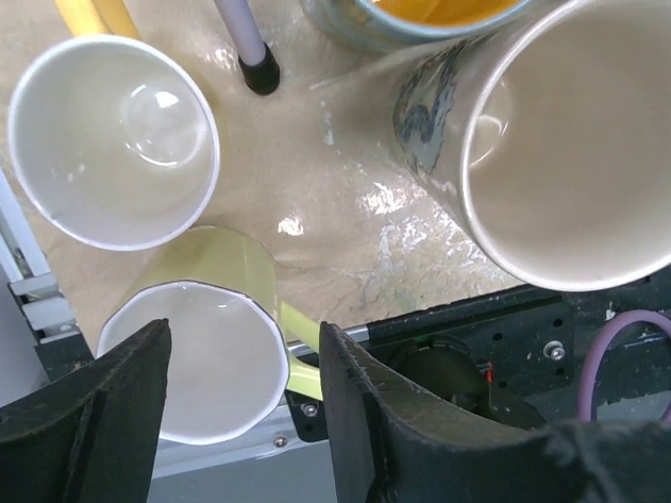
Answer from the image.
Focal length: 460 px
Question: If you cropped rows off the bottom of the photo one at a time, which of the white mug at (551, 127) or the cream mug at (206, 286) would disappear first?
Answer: the cream mug

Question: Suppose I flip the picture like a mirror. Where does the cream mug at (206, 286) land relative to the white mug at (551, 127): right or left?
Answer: right

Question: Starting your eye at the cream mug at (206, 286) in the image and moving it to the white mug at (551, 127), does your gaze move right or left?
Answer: right

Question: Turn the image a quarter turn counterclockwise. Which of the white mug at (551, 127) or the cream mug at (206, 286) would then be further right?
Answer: the cream mug

